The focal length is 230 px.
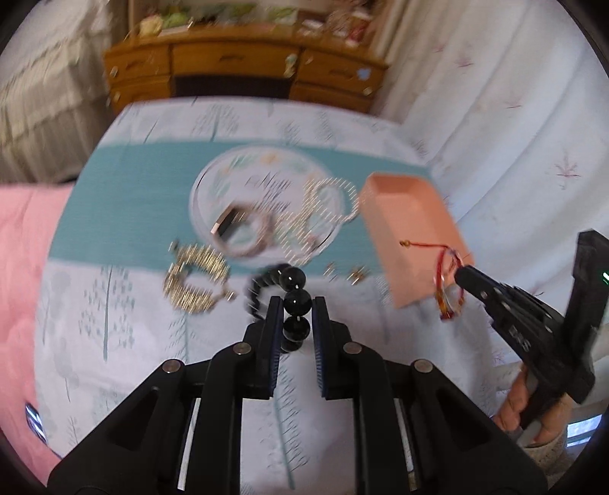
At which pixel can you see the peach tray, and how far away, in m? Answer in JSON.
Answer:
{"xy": [411, 236], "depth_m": 0.325}

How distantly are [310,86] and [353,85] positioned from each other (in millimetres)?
180

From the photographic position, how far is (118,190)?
267mm

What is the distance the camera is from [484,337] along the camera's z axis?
26.4cm

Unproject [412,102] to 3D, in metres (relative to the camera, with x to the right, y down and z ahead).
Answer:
(0.393, -0.474, 0.638)

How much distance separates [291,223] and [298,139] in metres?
0.181

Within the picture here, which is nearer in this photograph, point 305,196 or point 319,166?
point 305,196

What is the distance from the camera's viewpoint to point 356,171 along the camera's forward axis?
14.77 inches

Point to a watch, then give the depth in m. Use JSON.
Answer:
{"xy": [243, 228], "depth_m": 0.278}

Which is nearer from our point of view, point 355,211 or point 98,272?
point 98,272

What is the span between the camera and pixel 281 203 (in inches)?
12.13

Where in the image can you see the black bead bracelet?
[295, 300]

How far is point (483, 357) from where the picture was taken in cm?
24.7

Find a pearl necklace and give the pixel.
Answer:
[327,201]

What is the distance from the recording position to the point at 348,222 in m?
0.314

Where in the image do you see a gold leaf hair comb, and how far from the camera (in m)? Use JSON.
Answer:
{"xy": [193, 282], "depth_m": 0.233}

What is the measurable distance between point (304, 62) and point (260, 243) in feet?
2.641

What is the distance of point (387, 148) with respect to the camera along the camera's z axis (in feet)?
1.436

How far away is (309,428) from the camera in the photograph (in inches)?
7.06

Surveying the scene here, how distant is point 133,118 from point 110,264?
33.7cm

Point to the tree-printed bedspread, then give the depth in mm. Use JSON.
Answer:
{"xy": [126, 335], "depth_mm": 185}

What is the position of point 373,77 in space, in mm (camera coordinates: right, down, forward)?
(307, -666, 750)
